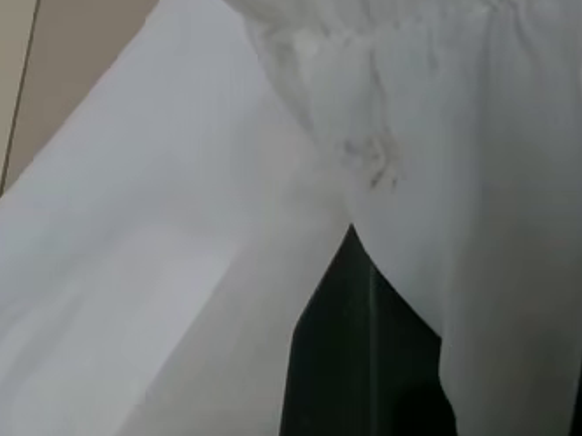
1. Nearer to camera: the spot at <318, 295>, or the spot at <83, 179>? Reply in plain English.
Looking at the spot at <318, 295> and the spot at <83, 179>, the camera sits closer to the spot at <318, 295>.
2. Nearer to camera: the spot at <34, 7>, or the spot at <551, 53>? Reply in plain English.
Looking at the spot at <34, 7> and the spot at <551, 53>, the camera sits closer to the spot at <551, 53>.
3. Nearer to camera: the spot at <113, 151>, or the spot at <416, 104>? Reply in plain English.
Looking at the spot at <113, 151> and the spot at <416, 104>, the camera sits closer to the spot at <416, 104>.
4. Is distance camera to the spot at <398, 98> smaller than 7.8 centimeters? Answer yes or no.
yes
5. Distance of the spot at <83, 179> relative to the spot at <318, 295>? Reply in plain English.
The estimated distance from the spot at <83, 179> to the spot at <318, 295> is 17.2 centimeters.
